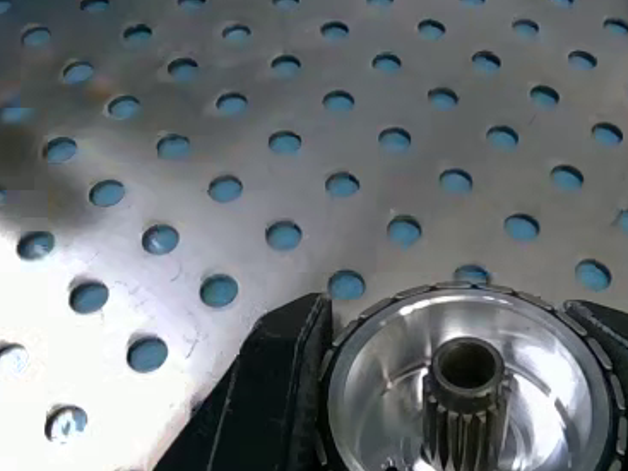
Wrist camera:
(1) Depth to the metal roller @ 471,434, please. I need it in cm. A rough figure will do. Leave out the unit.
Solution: 7
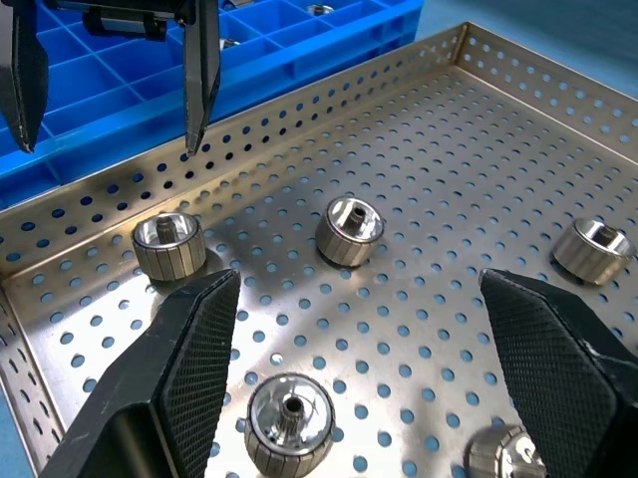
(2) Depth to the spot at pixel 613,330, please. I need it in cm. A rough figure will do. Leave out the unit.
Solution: 21
